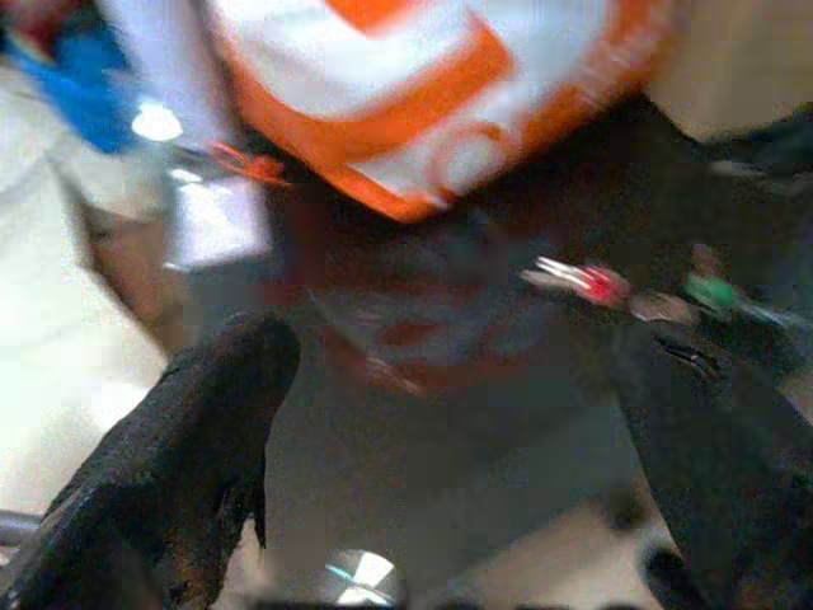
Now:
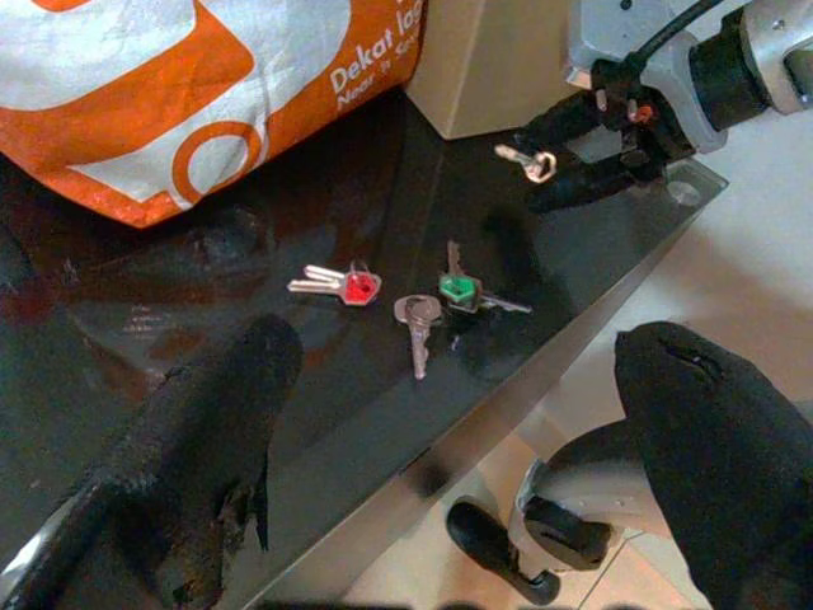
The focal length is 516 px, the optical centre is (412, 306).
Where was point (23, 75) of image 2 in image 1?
[328, 87]
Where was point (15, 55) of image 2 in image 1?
[327, 71]
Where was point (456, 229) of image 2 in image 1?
[703, 231]
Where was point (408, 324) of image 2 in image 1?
hidden
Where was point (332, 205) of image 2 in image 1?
[566, 204]
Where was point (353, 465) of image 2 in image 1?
[586, 460]
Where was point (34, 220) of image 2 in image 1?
[311, 212]
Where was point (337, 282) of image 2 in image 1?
[572, 277]
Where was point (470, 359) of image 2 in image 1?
hidden
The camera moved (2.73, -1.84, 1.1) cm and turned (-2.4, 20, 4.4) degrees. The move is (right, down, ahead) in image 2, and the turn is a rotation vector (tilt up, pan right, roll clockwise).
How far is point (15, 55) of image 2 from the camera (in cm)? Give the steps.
Same point in image 1: (327, 71)
Lens distortion: small
Corrected for the turn = (327, 71) rotated by (2.4, -20, -4.4) degrees = (94, 25)
Disparity in x = 94 - 15 = 79 px
Pixels from centre = 94 - 412 = -318 px
Depth = (focal length * move right - pixels from centre * move ahead) / disparity = (516 * 2.73 - (-318) * 1.1) / 79 = (1408.68 - (-349.8)) / 79 = 1758.48 / 79 = 22.3 cm
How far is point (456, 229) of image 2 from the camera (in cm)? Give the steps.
Same point in image 1: (703, 231)
Lens distortion: small
Corrected for the turn = (703, 231) rotated by (2.4, -20, -4.4) degrees = (493, 205)
Disparity in x = 493 - 456 = 37 px
Pixels from centre = 493 - 412 = 81 px
Depth = (focal length * move right - pixels from centre * move ahead) / disparity = (516 * 2.73 - 81 * 1.1) / 37 = (1408.68 - 89.1) / 37 = 1319.58 / 37 = 35.7 cm
